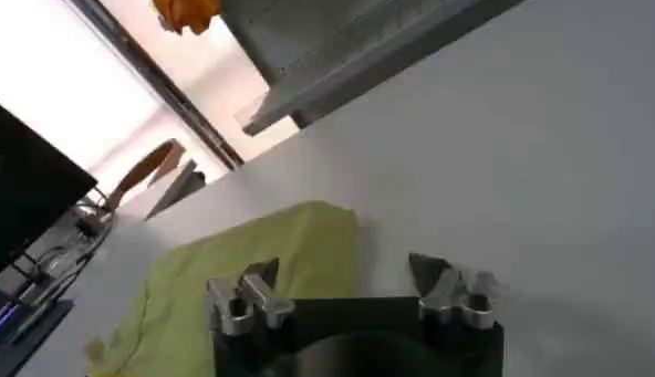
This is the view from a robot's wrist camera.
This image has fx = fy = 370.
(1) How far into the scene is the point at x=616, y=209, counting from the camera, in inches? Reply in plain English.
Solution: The point at x=616, y=209 has a depth from the camera of 6.8 inches.
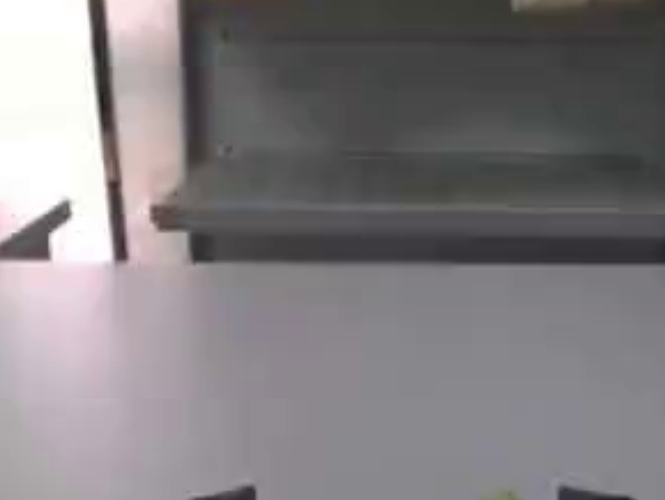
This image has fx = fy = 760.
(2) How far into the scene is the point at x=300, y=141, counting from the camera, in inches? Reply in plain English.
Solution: The point at x=300, y=141 has a depth from the camera of 56.0 inches.
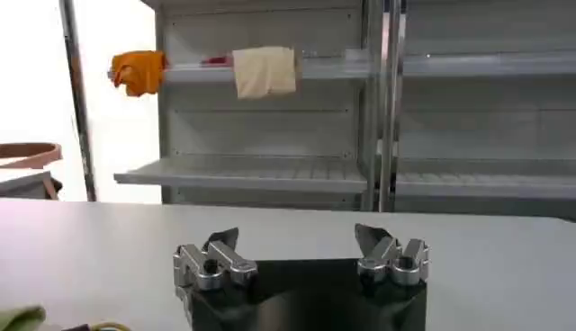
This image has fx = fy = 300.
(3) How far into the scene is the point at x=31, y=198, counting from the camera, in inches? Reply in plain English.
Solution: The point at x=31, y=198 has a depth from the camera of 32.6 inches.
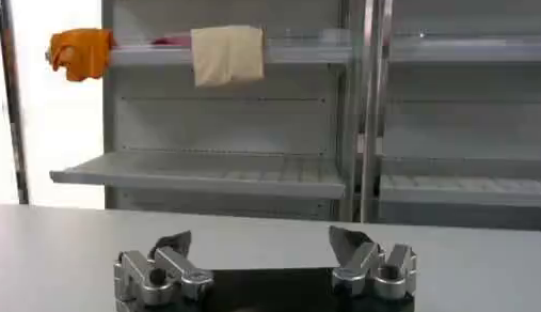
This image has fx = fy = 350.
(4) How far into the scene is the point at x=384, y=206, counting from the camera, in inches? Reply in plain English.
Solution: The point at x=384, y=206 has a depth from the camera of 50.2 inches.
